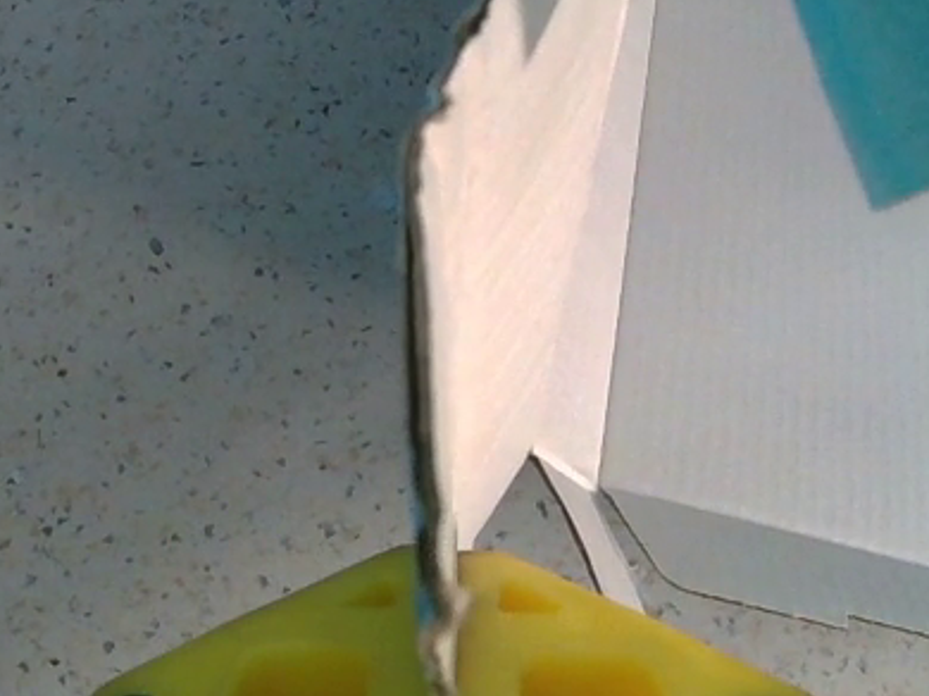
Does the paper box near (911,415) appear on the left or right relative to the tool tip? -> The answer is right.
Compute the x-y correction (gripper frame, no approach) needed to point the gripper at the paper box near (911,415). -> The gripper should go 4.8 inches right and 2.9 inches down.
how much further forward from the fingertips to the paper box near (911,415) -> About 5.2 inches.
